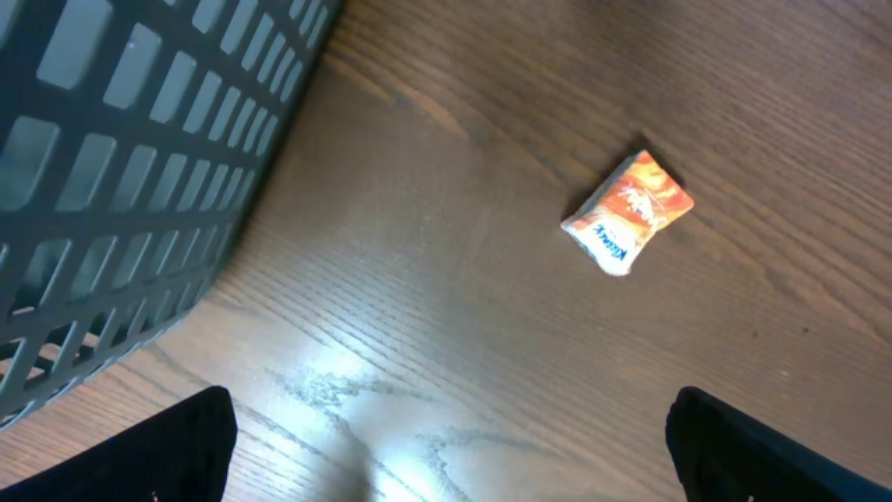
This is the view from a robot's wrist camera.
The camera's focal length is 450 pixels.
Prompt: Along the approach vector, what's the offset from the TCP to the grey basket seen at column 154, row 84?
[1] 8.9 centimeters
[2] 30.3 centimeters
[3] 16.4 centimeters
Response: [1]

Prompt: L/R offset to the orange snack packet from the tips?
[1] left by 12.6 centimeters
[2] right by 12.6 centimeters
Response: [2]

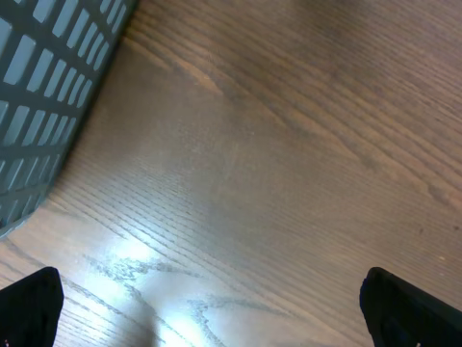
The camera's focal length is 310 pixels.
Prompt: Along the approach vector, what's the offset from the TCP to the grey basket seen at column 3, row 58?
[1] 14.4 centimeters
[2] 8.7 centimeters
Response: [2]

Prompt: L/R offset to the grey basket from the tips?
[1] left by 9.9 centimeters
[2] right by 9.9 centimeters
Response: [1]

